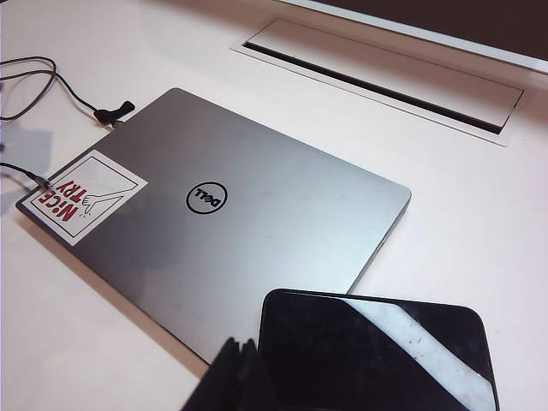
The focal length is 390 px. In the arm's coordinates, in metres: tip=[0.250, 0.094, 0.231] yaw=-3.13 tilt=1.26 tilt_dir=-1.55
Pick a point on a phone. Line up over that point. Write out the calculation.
Phone: pixel (377, 351)
Going straight down, the gripper lands: below the image
Error right in the image: about 0.071 m
Error up in the image: about 0.068 m
Image right, in the arm's axes = (cos(yaw), sin(yaw)) = (cos(-3.13), sin(-3.13)) = (-1.000, -0.012)
Image up, in the arm's axes = (-sin(yaw), cos(yaw)) = (0.012, -1.000)
Move = error right * image right + error up * image up = 0.071 * (-1.000, -0.012) + 0.068 * (0.012, -1.000) = (-0.070, -0.069) m
Goal = tip + move = (0.250, 0.094) + (-0.070, -0.069) = (0.180, 0.025) m
Distance to move = sqrt((-0.070)^2 + (-0.069)^2) = 0.098 m
Lined up to begin with (within 0.02 m)? 0.098 >= 0.02, so no
